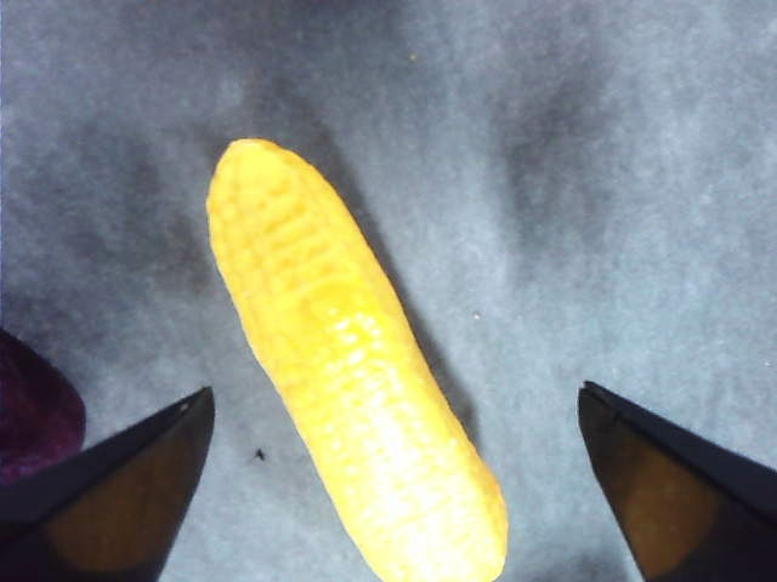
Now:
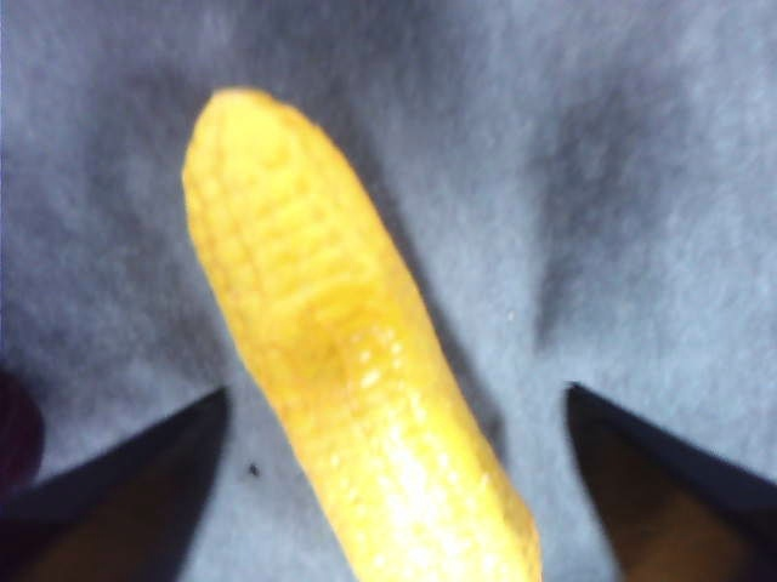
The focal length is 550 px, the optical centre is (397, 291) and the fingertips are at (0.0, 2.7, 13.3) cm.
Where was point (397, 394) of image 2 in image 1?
[378, 370]
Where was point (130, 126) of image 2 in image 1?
[162, 168]
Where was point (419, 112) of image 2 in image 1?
[393, 152]
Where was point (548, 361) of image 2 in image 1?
[510, 356]
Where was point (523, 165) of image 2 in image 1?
[480, 193]
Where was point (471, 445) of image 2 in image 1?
[441, 414]
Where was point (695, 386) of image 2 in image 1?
[639, 376]
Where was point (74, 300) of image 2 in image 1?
[112, 308]
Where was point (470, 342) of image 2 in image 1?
[443, 341]
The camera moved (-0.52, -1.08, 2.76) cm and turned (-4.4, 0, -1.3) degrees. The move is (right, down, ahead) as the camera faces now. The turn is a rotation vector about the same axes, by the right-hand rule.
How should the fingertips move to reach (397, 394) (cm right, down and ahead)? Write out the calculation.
In image 1: (378, 370)
Lens distortion: small
Without the rotation = (378, 370) rotated by (4.4, 0, 1.3) degrees = (377, 327)
Parallax in y = 327 - 394 = -67 px
Pixels from centre = 327 - 291 = 36 px
Depth = (focal length * move down - pixels from centre * move ahead) / parallax = (550 * (-1.08) - 36 * 2.76) / (-67) = (-594 - 99.36) / (-67) = -693.36 / (-67) = 10.3 cm
Right of the camera = (x - centre x) * depth / focal length = (397 - 397) * 10.3 / 550 = 0.0 cm
Down from the camera = (y - centre y) * depth / focal length = (394 - 291) * 10.3 / 550 = 1.9 cm
From the fingertips = (right, down, depth) - fingertips = (0.0, 1.9, 10.3) - (0.0, 2.7, 13.3) = (0.0, -0.8, -3.0) cm
Between the fingers? maybe
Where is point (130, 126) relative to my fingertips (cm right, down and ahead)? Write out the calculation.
In image 1: (162, 168)
Lens distortion: small
Without the rotation = (162, 168) rotated by (4.4, 0, 1.3) degrees = (160, 117)
Parallax in x = 160 - 130 = 30 px
Pixels from centre = 160 - 397 = -237 px
Depth = (focal length * move right - pixels from centre * move ahead) / parallax = (550 * (-0.52) - (-237) * 2.76) / 30 = (-286 - (-654.12)) / 30 = 368.12 / 30 = 12.3 cm
Right of the camera = (x - centre x) * depth / focal length = (130 - 397) * 12.3 / 550 = -6.0 cm
Down from the camera = (y - centre y) * depth / focal length = (126 - 291) * 12.3 / 550 = -3.7 cm
From the fingertips = (right, down, depth) - fingertips = (-6.0, -3.7, 12.3) - (0.0, 2.7, 13.3) = (-6.0, -6.4, -1.0) cm
Between the fingers? no
